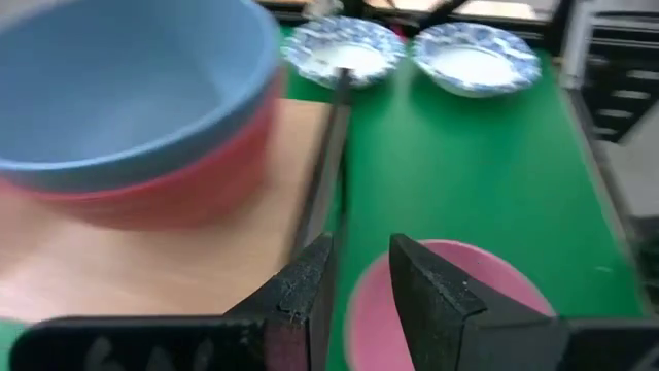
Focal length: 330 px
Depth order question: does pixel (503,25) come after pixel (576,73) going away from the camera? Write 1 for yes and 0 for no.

1

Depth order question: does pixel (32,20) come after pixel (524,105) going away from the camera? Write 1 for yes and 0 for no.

0

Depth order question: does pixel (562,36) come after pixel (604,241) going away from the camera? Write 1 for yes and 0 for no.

1

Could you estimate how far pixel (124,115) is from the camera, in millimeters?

217

